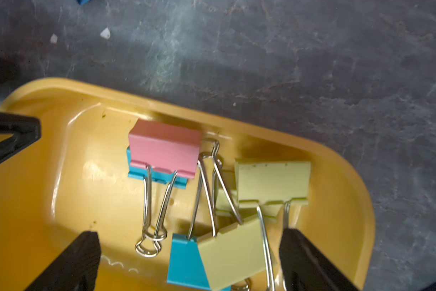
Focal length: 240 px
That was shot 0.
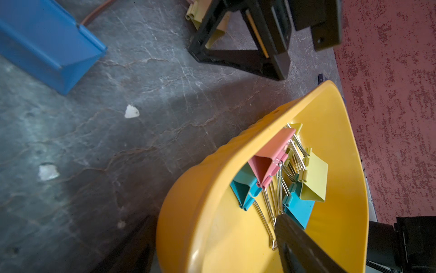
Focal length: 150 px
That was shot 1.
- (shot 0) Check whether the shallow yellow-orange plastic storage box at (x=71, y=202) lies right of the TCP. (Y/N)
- N.
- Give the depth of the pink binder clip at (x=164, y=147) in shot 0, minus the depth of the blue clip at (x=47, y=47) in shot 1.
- 0.108m.
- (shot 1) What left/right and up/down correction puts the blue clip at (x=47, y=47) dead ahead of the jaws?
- Left by 0.072m and up by 0.090m.
